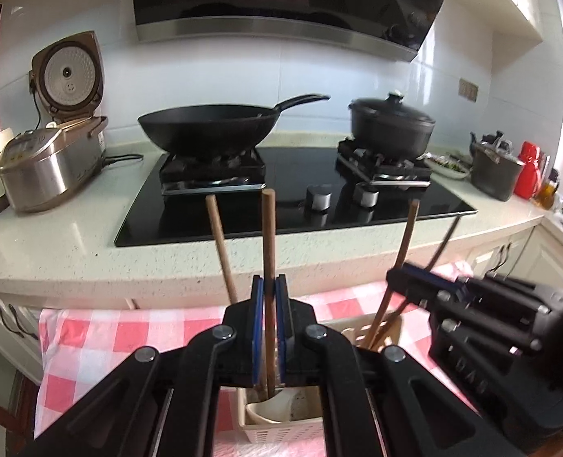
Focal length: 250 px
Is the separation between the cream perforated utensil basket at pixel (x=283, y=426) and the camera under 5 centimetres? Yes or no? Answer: No.
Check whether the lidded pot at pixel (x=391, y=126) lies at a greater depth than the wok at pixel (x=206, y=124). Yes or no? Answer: Yes.
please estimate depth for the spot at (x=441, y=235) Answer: 41.8 centimetres.
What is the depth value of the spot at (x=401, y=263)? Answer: 15.9 centimetres.
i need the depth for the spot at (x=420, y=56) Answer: 74.7 centimetres.
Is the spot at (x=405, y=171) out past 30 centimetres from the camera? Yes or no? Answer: Yes.
